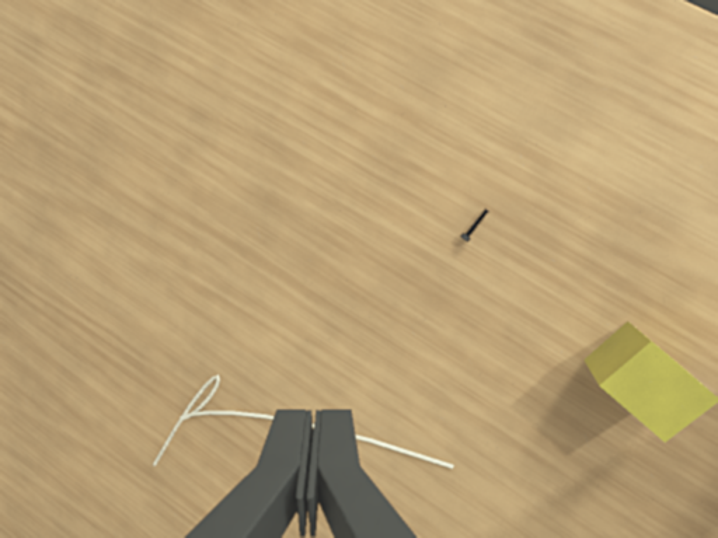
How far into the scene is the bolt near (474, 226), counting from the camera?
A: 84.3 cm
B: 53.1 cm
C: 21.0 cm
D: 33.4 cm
D
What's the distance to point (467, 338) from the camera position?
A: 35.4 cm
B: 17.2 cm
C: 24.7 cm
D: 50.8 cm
A
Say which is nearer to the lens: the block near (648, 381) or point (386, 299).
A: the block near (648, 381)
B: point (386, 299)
A
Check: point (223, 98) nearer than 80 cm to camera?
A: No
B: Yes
B
